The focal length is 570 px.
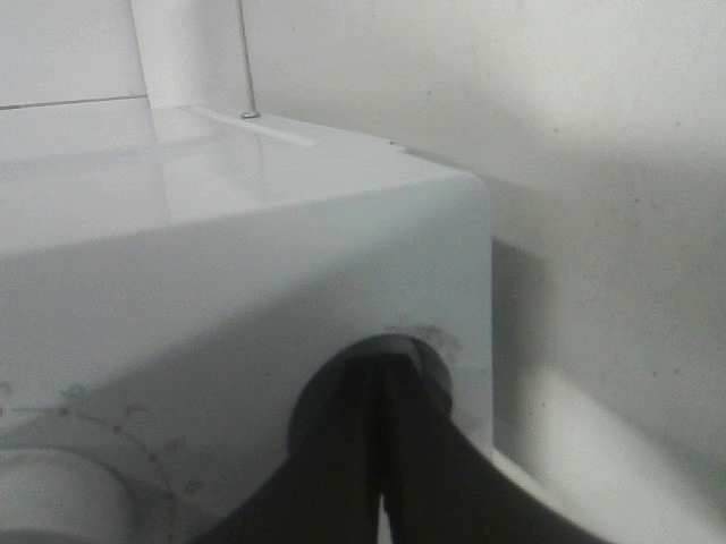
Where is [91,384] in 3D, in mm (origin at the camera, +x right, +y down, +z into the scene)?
(-40, 20, 84)

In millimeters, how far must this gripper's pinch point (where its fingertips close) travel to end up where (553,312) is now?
44

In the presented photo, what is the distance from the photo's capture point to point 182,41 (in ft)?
1.59

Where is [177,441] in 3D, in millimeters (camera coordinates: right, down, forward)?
(-30, 30, 92)

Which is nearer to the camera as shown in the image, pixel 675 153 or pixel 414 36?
pixel 675 153

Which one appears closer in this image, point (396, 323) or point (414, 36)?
point (396, 323)

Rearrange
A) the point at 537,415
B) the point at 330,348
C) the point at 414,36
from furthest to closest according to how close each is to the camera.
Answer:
1. the point at 414,36
2. the point at 537,415
3. the point at 330,348

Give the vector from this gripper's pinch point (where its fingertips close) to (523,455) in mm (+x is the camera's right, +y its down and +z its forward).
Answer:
(39, 18, 18)

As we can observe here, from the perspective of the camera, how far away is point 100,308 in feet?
0.27

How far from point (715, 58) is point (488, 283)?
0.169 ft

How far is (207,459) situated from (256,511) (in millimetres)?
33

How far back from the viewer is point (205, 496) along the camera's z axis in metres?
0.10

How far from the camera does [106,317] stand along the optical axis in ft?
0.27

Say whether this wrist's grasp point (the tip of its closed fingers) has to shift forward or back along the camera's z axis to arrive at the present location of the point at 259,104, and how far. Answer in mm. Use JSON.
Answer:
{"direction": "forward", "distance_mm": 185}

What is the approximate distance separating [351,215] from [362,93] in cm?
10.3

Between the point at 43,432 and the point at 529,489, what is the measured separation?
109mm

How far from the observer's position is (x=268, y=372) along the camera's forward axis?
95 millimetres

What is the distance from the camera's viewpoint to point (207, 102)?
0.44 metres

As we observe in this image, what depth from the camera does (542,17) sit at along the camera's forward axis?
110mm

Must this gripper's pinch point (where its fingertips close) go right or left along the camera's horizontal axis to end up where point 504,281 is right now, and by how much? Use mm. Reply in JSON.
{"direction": "right", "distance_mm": 33}

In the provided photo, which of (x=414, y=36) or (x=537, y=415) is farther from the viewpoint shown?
(x=414, y=36)

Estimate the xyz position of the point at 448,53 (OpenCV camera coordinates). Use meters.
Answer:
(0.021, -0.049, 0.141)

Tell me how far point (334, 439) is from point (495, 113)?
81 mm

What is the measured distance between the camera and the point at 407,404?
96 millimetres

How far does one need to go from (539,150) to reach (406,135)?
5.6cm

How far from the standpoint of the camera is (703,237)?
0.09 metres

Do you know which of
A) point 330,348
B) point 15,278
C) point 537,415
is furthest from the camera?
point 537,415
